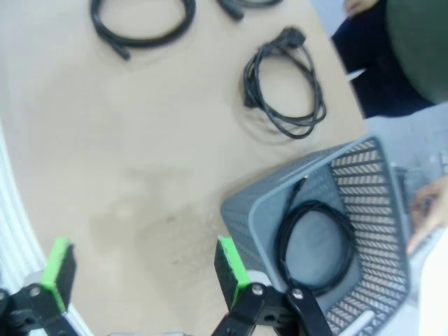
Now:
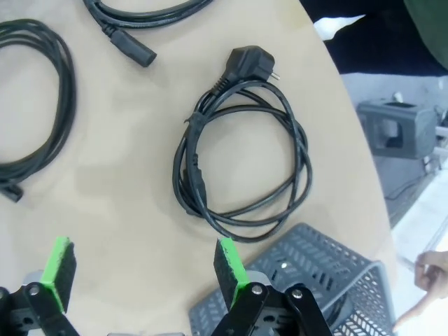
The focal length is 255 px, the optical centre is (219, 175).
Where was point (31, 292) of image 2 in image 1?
on the gripper
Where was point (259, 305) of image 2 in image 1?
on the gripper
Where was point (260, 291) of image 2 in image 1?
on the gripper
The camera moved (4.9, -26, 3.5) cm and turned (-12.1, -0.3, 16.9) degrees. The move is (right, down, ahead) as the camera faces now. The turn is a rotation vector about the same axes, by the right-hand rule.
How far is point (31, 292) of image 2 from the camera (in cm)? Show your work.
Match in image 1: it moves with the camera, so can't triangulate
Depth ≈ 7.3 cm
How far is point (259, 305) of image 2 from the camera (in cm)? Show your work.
Match in image 1: it moves with the camera, so can't triangulate
Depth ≈ 8.1 cm
